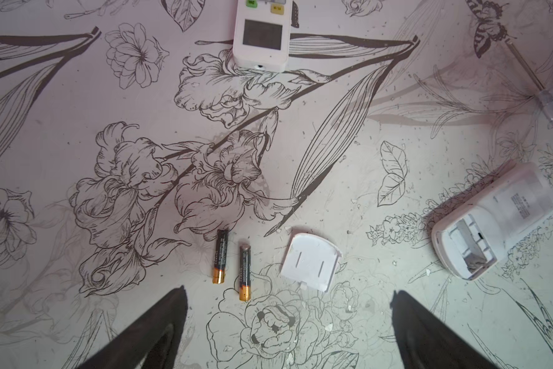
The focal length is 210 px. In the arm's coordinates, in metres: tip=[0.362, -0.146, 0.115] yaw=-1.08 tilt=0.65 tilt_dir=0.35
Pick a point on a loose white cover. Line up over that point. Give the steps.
Loose white cover: at (311, 262)
Spot straight below the gripper: (273, 261)
Gap right in the picture ≈ 0.036 m
Gap up in the picture ≈ -0.001 m
Picture right, in the arm's axes = (cos(yaw), sin(yaw)) = (cos(-1.08), sin(-1.08)) = (0.471, -0.882)
Picture up, in the arm's axes = (-sin(yaw), cos(yaw)) = (0.882, 0.471)
Move = gap right × picture right + gap up × picture up = 0.036 × (0.471, -0.882) + (-0.001) × (0.882, 0.471) = (0.016, -0.032) m
Target = tip + move = (0.362, -0.146) + (0.016, -0.032) = (0.378, -0.178) m
Distance to move = √(0.016² + (-0.032)²) = 0.036 m
Lined up already (within 0.02 m)? 0.036 ≥ 0.02, so no
